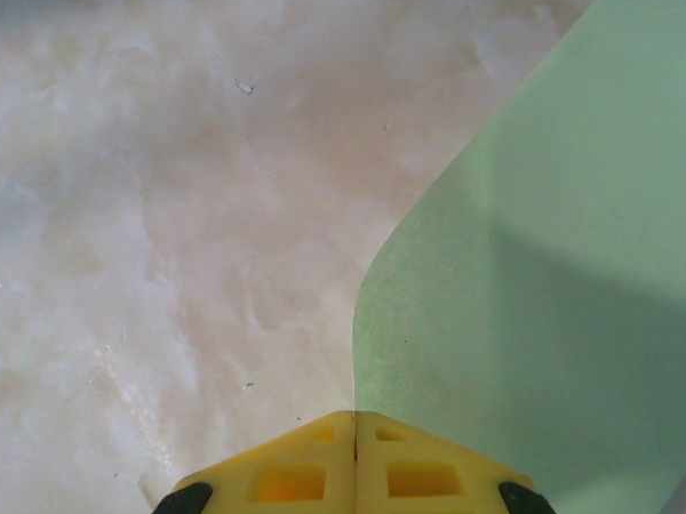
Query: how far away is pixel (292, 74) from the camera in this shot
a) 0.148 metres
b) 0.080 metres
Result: a
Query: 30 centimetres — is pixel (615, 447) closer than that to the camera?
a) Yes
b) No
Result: a
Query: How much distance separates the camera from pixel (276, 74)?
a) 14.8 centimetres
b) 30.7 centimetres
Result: a
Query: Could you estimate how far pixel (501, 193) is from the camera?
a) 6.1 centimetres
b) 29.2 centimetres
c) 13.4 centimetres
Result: c
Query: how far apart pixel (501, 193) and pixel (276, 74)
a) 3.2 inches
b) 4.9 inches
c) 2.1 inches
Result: a
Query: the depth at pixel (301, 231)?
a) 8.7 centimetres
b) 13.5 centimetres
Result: b
